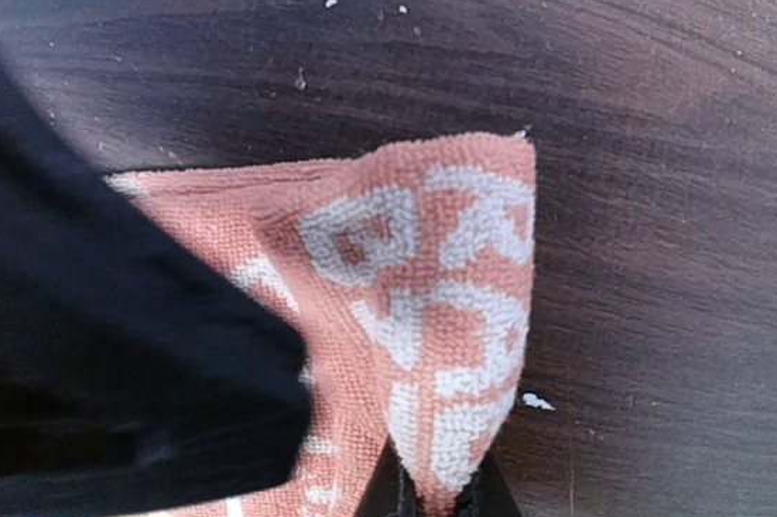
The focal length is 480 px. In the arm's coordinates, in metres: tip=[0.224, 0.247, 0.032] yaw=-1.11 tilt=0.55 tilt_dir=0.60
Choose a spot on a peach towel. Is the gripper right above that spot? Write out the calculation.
Peach towel: pixel (392, 253)
Going straight down, the gripper lands at: (437, 451)
Gap right in the image ≈ -0.004 m
Gap up in the image ≈ 0.043 m
Image right, in the arm's axes = (cos(yaw), sin(yaw)) = (cos(-1.11), sin(-1.11)) = (0.445, -0.896)
Image up, in the arm's axes = (-sin(yaw), cos(yaw)) = (0.896, 0.445)
Move = gap right · image right + gap up · image up = -0.004 · (0.445, -0.896) + 0.043 · (0.896, 0.445) = (0.037, 0.023) m
Goal = tip + move = (0.224, 0.247) + (0.037, 0.023) = (0.261, 0.270) m
Distance to move = √(0.037² + 0.023²) = 0.044 m
Lined up (within 0.02 m)? 0.044 ≥ 0.02, so no
